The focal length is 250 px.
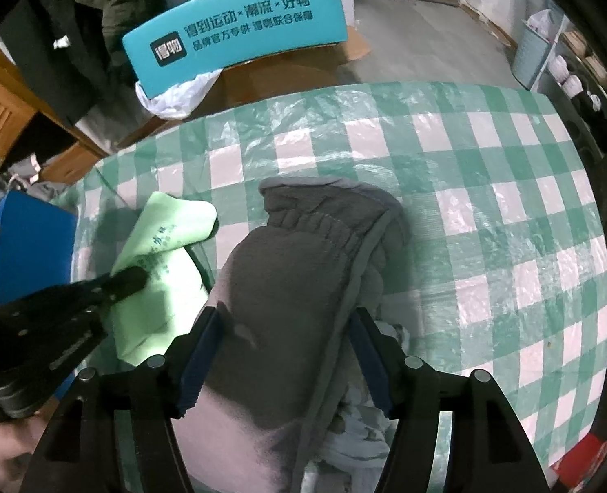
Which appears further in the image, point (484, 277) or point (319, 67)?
point (319, 67)

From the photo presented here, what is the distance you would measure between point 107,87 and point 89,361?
19.97 inches

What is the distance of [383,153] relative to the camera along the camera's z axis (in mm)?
183

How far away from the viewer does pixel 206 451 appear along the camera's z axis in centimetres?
10.1

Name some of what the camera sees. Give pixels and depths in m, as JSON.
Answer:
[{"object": "pale green cloth", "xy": [166, 247], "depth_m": 0.168}, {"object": "pale blue patterned fabric", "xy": [358, 434], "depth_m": 0.114}, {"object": "grey fleece garment", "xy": [297, 288], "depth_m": 0.123}]

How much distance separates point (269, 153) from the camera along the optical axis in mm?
195

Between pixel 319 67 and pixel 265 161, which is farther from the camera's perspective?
pixel 319 67

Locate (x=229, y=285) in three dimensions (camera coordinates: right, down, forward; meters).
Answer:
(-0.038, 0.020, 0.126)

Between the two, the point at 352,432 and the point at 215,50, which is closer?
the point at 352,432

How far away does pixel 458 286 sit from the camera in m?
0.160

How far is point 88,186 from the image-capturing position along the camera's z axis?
210mm

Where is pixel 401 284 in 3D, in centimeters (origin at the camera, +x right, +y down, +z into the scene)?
(7.0, 2.6, 16.9)

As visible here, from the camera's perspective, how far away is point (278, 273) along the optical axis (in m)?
0.126

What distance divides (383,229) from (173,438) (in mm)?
140

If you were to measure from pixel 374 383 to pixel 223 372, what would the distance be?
0.246 ft

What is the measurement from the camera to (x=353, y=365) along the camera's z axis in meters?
0.128

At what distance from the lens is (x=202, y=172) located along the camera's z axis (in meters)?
0.202

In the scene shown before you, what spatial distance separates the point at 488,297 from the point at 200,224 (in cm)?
23.2
